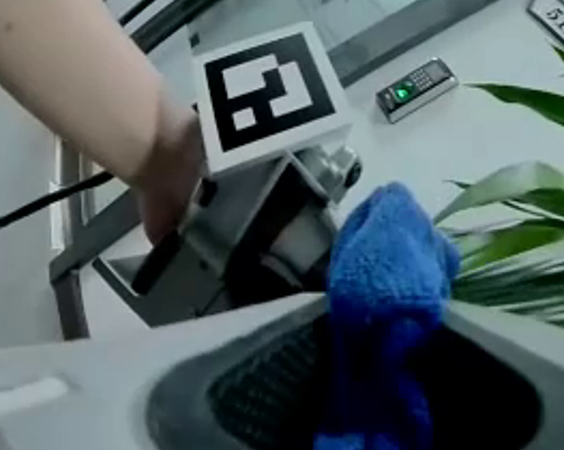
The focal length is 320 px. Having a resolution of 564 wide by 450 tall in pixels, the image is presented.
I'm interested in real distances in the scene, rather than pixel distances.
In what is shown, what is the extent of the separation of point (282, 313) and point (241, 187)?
59 mm

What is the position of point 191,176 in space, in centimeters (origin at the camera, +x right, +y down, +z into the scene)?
(-4.8, -2.4, 17.5)

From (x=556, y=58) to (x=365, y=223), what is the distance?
0.80 meters

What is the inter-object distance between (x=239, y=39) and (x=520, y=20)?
0.93m

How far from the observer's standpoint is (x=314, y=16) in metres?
0.92

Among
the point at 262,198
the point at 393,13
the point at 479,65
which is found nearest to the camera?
the point at 262,198

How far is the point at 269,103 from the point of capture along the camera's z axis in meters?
0.14

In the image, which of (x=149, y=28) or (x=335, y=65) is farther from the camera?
(x=149, y=28)

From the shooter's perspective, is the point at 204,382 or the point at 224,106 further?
the point at 224,106

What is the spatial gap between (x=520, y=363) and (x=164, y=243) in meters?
0.15

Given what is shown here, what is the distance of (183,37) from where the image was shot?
49.82 inches

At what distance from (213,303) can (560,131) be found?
0.72m

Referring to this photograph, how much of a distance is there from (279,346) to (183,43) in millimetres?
1467

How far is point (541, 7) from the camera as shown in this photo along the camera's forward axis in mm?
510

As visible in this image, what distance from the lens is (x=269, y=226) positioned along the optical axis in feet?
0.49

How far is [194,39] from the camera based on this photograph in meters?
1.21

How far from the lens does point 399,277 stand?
0.08m

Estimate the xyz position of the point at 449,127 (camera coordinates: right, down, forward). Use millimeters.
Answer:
(360, -205, 616)

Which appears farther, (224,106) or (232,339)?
(224,106)

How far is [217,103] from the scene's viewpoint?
14.1 centimetres

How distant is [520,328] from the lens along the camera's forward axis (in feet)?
0.23

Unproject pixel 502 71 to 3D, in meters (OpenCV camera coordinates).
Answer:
(0.493, -0.338, 0.560)

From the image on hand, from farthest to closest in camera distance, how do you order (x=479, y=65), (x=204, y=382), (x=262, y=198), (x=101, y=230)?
(x=101, y=230) → (x=479, y=65) → (x=262, y=198) → (x=204, y=382)
